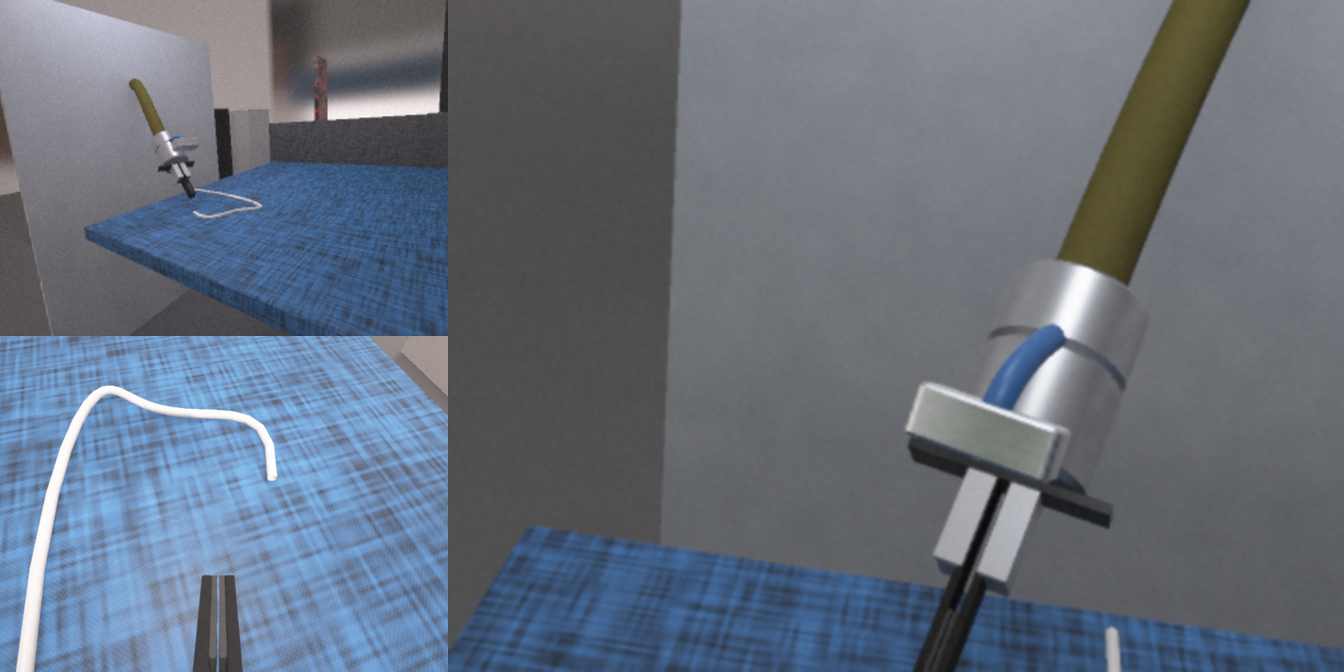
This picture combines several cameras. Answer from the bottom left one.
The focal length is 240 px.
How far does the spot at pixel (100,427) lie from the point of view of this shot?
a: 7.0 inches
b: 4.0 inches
a
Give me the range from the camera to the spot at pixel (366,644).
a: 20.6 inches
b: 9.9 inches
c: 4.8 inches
c
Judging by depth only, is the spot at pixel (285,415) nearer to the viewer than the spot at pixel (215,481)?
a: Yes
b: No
b
